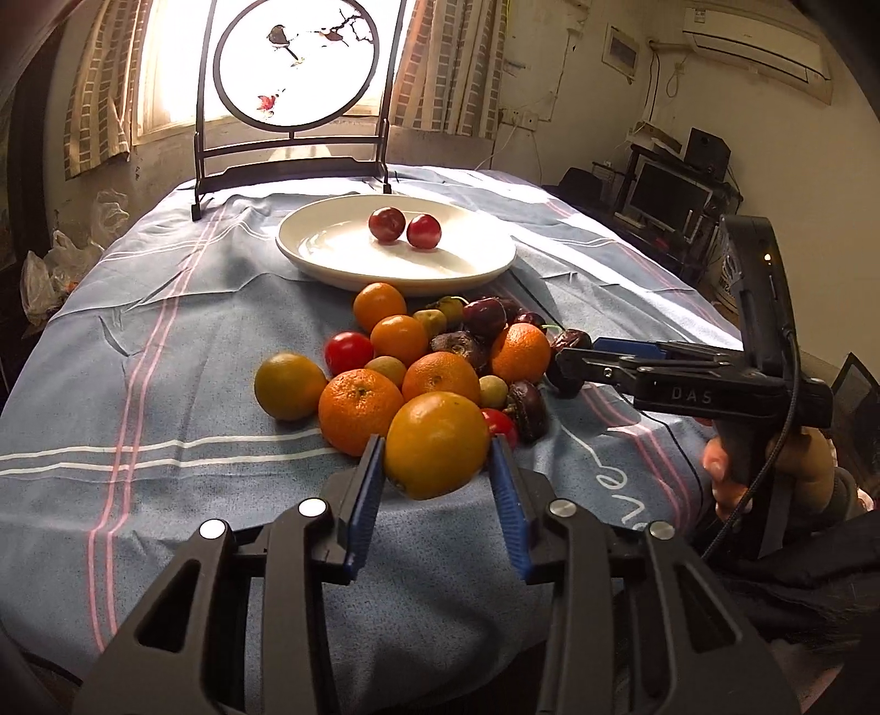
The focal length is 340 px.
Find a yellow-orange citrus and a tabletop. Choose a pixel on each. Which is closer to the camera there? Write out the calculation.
Yellow-orange citrus: pixel (436, 443), depth ≈ 10.8 cm
Tabletop: pixel (164, 352), depth ≈ 19.7 cm
Depths: 10.8 < 19.7
Answer: yellow-orange citrus
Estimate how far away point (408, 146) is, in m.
1.12
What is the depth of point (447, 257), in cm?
35.8
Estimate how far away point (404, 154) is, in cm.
113.7
